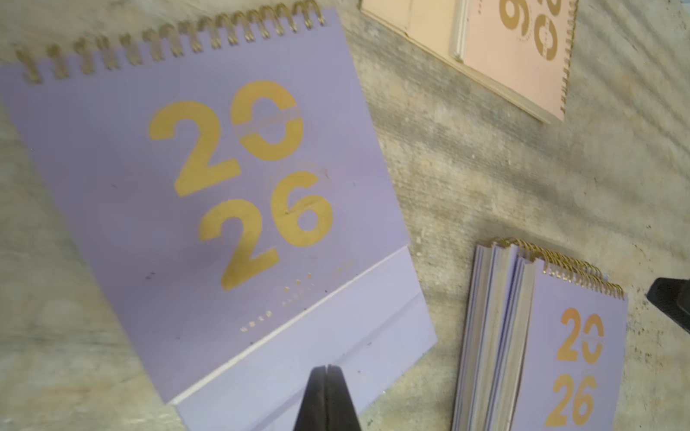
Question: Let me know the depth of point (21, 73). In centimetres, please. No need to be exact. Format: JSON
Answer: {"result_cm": 10}

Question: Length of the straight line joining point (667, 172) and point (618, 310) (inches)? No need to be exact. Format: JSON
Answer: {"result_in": 12}

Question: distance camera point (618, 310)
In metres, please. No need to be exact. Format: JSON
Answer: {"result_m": 0.26}

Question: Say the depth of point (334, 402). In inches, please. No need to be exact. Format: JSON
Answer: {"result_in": 3}

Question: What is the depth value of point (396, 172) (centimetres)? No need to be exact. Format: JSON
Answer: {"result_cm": 20}

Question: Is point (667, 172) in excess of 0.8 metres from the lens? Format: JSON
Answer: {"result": false}

